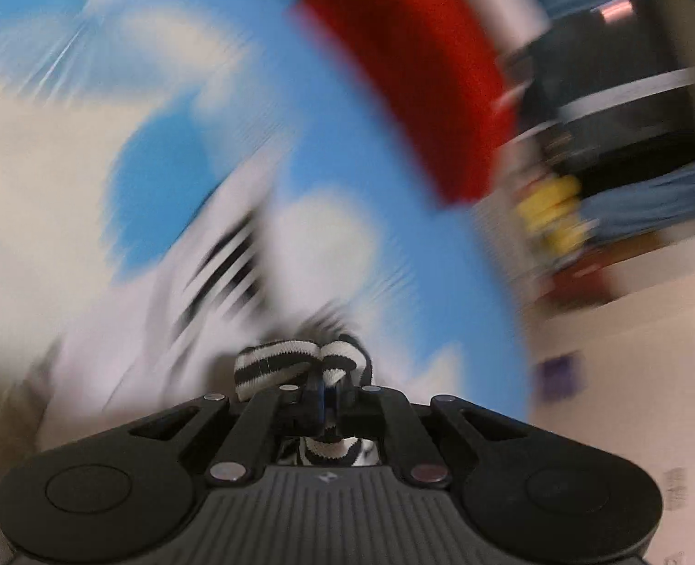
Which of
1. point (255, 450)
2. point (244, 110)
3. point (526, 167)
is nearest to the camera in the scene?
point (255, 450)

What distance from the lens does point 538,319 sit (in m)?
1.390

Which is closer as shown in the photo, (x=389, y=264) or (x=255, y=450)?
(x=255, y=450)

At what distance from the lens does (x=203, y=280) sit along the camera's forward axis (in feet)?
0.733

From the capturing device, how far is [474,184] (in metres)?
0.627

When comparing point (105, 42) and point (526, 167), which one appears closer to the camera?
point (105, 42)

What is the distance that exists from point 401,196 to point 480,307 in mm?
362

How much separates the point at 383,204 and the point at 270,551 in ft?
1.621

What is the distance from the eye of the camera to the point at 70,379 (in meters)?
0.134

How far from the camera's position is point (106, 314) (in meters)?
0.162

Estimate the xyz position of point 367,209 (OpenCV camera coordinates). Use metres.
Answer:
(0.028, -0.098, 0.456)

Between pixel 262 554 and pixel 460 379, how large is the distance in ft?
1.888

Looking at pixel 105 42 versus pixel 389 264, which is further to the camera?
pixel 389 264

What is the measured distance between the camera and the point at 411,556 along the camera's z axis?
0.127 ft

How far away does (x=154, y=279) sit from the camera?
0.195 m

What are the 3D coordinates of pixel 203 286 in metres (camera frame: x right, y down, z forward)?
(-0.100, 0.002, 0.222)

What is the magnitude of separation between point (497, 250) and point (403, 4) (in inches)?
36.54

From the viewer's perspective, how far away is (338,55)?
53.0cm

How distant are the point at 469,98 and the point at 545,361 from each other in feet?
4.142

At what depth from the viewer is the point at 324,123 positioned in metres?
0.430

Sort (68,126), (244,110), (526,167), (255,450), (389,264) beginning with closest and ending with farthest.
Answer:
1. (255,450)
2. (68,126)
3. (244,110)
4. (389,264)
5. (526,167)

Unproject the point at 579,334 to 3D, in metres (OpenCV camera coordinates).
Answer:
(1.073, 0.232, 1.304)

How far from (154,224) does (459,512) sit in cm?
23.1
